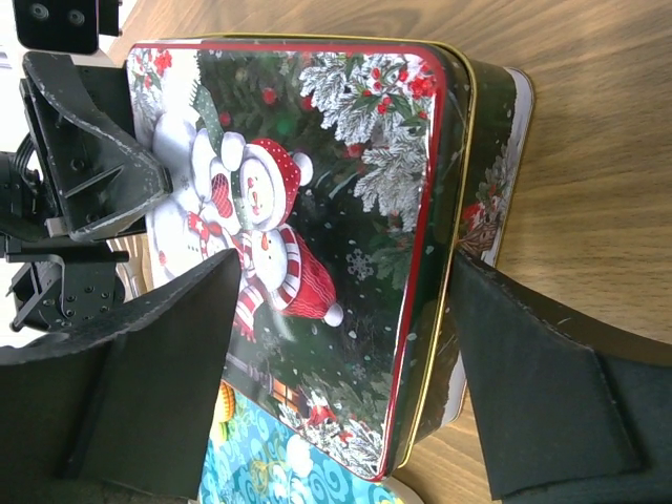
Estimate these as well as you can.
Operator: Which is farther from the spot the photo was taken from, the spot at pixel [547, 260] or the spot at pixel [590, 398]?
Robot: The spot at pixel [547, 260].
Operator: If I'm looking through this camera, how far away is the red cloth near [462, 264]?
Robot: Not visible.
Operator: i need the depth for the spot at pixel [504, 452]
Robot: 10.0 centimeters.
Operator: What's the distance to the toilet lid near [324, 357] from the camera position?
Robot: Toilet lid not visible.
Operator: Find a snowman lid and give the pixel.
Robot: [305, 210]
